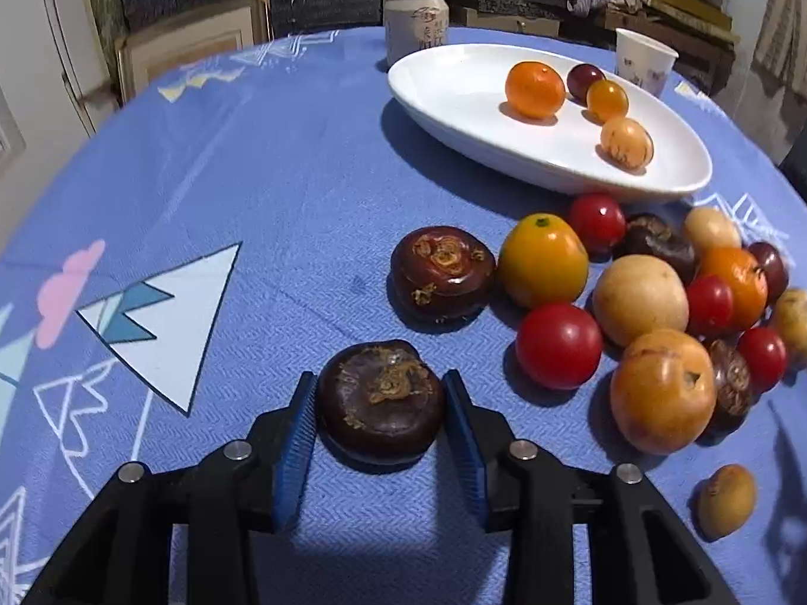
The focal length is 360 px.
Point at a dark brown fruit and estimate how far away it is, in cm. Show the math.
Position in the image: (379, 400)
Endpoints: (316, 402), (444, 402)
Apparent size = 444 − 316 = 128 px
Actual size ≈ 3.9 cm
Depth = focal length × actual size / apparent size = 360 × 3.9 / 128 = 11.0 cm
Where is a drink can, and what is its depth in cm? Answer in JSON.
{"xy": [415, 16], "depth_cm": 26.8}
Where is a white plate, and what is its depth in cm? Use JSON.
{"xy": [448, 88], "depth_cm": 26.3}
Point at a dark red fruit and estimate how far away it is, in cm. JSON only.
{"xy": [583, 75], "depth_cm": 24.2}
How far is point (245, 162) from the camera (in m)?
0.229
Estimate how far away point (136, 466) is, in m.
0.062
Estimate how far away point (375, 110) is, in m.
0.265
